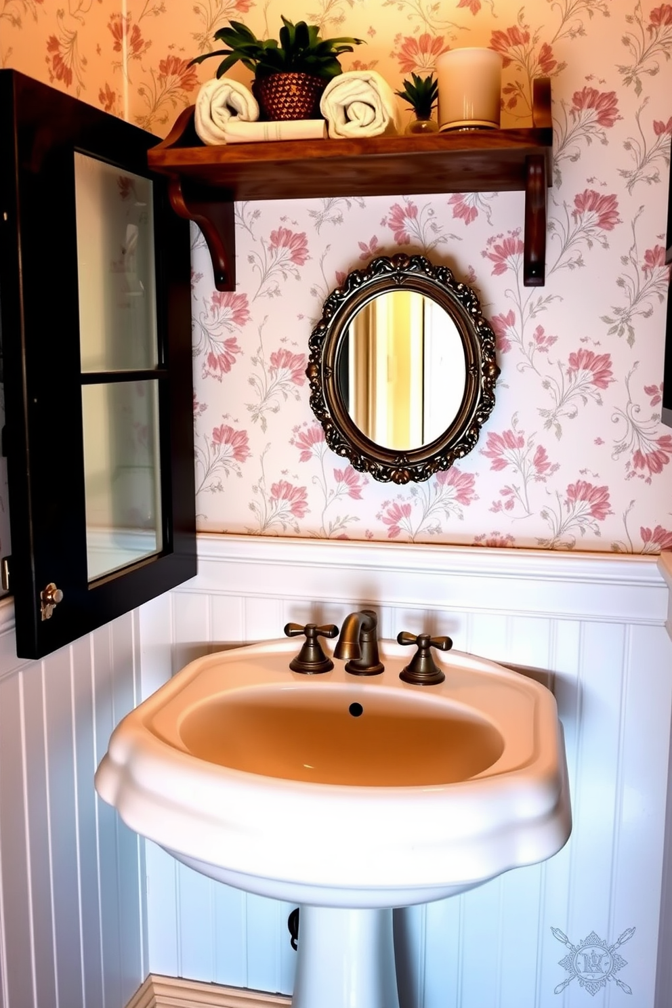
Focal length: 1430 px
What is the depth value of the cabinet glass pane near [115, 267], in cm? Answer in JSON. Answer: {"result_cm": 195.7}
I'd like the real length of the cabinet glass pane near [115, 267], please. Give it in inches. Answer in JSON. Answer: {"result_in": 11.1}
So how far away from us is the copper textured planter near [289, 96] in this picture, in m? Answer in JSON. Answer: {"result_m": 1.883}
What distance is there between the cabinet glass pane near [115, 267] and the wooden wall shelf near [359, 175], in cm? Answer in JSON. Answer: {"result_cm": 35.6}
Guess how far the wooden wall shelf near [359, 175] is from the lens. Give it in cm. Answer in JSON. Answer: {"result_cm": 193.3}
